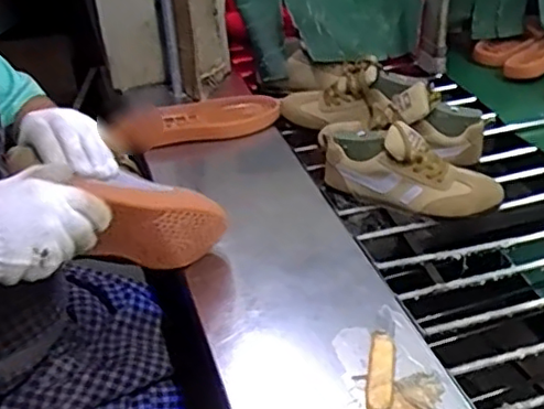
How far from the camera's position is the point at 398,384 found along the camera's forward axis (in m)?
0.710

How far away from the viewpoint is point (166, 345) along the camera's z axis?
0.985m

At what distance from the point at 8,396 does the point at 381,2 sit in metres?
0.992

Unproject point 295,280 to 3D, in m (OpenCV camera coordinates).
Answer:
(0.032, 0.100, 0.876)

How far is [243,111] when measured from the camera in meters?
1.235

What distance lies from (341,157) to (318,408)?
439 mm

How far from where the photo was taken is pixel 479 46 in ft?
4.849

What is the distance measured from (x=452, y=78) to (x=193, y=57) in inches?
20.85

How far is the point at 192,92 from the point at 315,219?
1.574 ft

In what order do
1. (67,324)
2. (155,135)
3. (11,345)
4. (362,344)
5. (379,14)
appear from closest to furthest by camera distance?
(362,344)
(11,345)
(67,324)
(155,135)
(379,14)

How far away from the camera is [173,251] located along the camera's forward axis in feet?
2.806

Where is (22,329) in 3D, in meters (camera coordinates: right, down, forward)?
(-0.311, 0.157, 0.864)

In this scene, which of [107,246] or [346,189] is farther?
[346,189]

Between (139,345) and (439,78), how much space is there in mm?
847

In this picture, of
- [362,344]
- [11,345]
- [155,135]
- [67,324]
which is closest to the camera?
[362,344]

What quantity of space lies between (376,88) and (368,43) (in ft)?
0.820

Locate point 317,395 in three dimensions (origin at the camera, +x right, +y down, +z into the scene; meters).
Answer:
(0.049, 0.206, 0.712)

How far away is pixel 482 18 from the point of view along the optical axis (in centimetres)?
147.6

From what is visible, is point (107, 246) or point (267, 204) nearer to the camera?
point (107, 246)

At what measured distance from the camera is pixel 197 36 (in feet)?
4.250

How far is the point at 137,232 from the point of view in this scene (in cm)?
78.6

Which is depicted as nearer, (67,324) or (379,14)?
(67,324)

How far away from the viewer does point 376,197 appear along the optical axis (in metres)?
1.032
